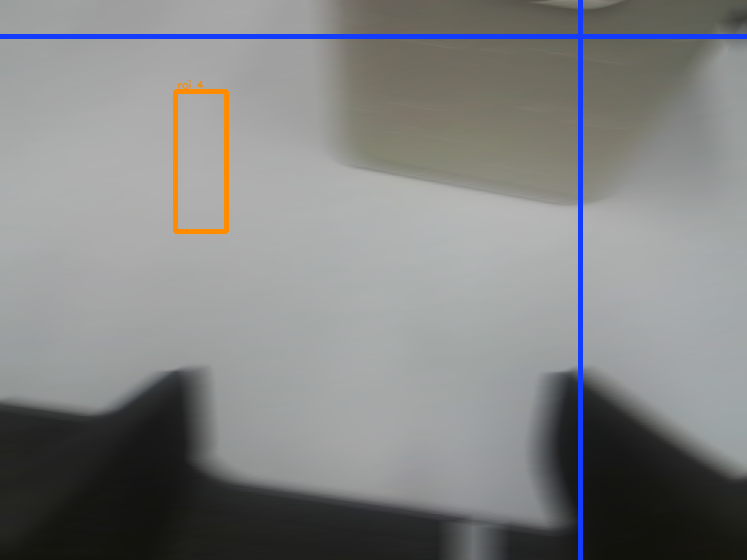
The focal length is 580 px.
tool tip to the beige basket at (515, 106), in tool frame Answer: 10.2 cm to the right / 2.8 cm up / 30.3 cm forward
